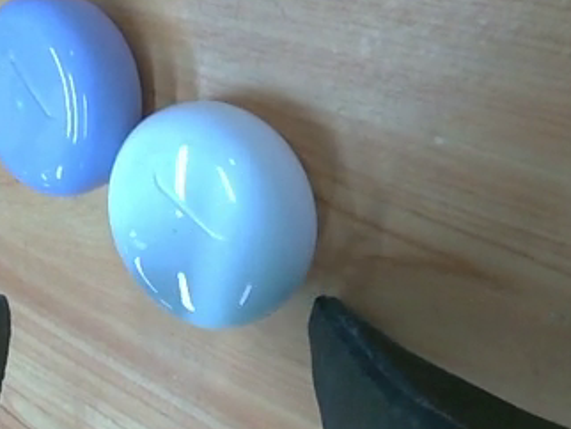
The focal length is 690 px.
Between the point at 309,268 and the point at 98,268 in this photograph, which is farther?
the point at 98,268

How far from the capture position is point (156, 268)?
150 millimetres

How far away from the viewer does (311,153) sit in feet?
0.473

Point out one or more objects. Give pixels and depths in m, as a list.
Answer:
- pale purple case [57, 91]: 0.147 m
- white case [211, 211]: 0.137 m

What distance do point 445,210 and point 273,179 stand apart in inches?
1.27

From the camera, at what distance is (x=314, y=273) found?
0.152m

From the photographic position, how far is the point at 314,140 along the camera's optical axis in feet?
0.469

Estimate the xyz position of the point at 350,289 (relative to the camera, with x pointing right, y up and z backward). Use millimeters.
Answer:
(13, -16, -149)

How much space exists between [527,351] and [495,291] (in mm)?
12

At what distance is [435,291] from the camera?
0.139 m

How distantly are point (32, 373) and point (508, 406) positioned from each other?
0.571 ft

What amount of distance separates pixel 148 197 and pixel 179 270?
17 mm

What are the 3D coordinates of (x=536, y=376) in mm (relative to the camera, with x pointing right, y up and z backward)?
(46, -30, -133)

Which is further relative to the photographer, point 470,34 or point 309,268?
point 309,268

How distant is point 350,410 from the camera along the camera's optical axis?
0.393 feet

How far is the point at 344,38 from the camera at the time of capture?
0.134 m

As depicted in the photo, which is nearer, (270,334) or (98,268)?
(270,334)

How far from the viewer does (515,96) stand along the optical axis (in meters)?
0.121
